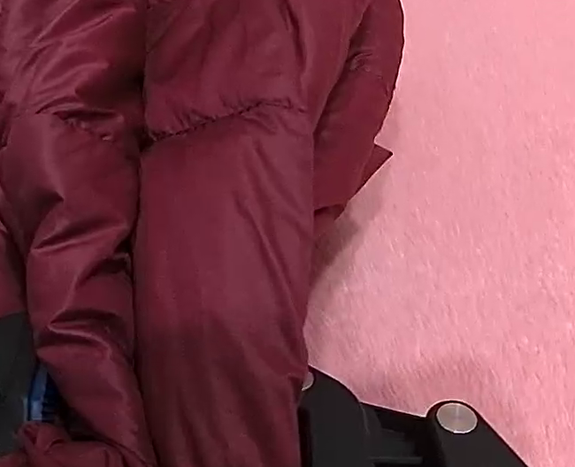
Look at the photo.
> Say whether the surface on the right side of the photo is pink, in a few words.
Yes, it is pink.
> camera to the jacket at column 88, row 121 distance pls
9.6 cm.
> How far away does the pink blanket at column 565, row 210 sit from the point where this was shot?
Close to 16.2 cm.
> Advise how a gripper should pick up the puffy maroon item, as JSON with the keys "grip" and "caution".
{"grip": "pinch a thick fold of the fabric and lift slowly", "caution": "avoid snagging or tearing the thin shiny fabric"}
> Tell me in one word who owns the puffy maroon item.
Unknown
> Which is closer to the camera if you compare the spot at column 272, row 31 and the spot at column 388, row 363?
The spot at column 272, row 31 is nearer.
